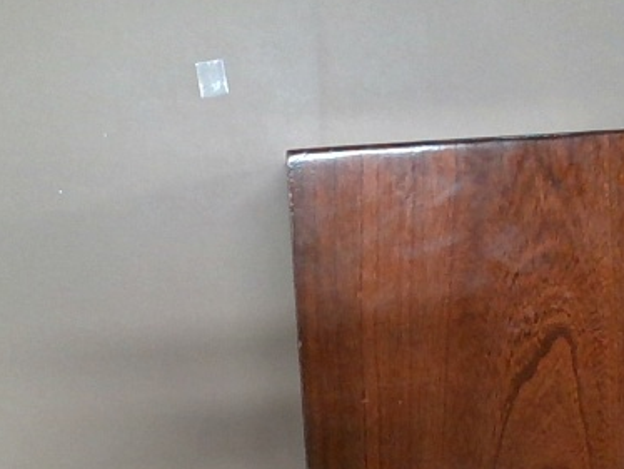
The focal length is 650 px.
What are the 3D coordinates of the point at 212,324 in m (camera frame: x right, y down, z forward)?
(-0.091, 0.083, 0.586)

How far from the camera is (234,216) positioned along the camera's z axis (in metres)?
0.581

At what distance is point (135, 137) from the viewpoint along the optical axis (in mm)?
572

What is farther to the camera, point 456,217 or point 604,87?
point 604,87

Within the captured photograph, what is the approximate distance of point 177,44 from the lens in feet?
1.867

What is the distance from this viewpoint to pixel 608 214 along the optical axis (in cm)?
38.6

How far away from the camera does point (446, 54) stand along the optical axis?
0.584 metres

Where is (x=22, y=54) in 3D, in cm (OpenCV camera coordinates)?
(-24.8, -15.3, 56.2)

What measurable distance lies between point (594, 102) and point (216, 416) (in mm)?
444

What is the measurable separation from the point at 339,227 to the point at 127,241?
0.270 metres

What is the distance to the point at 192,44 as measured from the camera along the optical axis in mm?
570

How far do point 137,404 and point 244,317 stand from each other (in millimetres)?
130

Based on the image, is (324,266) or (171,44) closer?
(324,266)

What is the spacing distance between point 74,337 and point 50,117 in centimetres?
19.6

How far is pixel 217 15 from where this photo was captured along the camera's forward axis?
0.569 meters

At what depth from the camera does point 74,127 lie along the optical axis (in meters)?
0.568

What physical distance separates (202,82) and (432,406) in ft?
1.125

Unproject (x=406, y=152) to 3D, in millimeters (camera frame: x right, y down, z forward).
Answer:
(53, -46, 377)

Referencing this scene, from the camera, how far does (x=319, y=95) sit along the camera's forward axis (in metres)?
0.579

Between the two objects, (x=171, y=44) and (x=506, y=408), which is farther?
(x=171, y=44)
